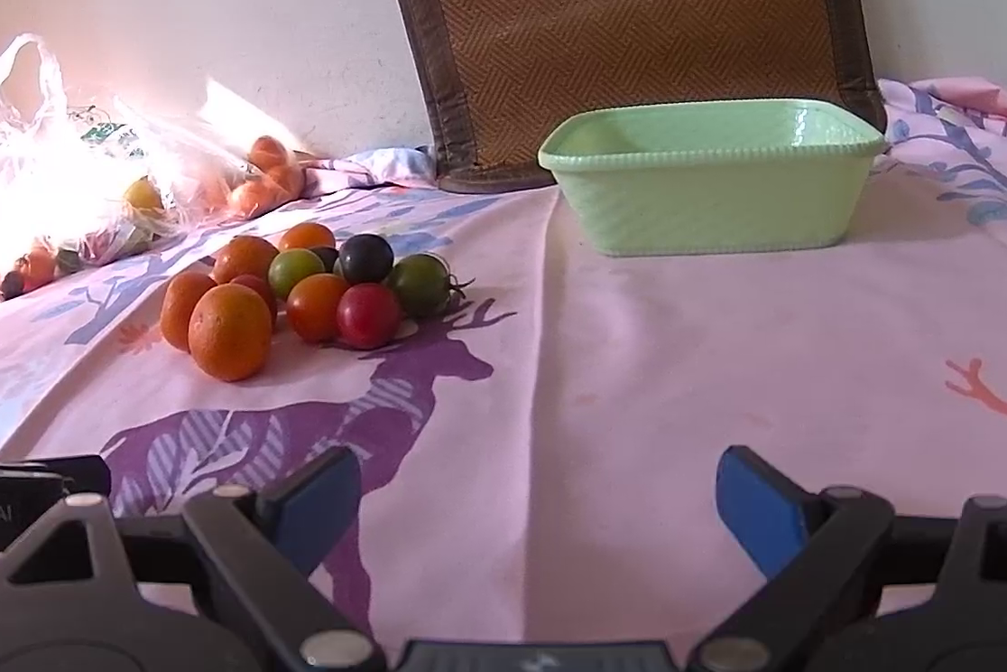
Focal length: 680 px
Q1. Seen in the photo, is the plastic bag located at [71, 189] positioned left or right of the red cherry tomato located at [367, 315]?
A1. left

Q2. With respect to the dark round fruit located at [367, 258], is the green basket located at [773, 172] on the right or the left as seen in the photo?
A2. right

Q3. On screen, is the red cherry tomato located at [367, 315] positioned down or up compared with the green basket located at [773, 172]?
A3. down

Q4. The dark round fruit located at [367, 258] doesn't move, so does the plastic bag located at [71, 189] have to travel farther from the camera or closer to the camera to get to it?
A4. closer

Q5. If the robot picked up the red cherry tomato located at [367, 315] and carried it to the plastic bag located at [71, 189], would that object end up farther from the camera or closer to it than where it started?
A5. farther

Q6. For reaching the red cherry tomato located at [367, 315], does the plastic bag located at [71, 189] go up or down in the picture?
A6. down

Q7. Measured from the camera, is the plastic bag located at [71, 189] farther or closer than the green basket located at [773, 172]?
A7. farther

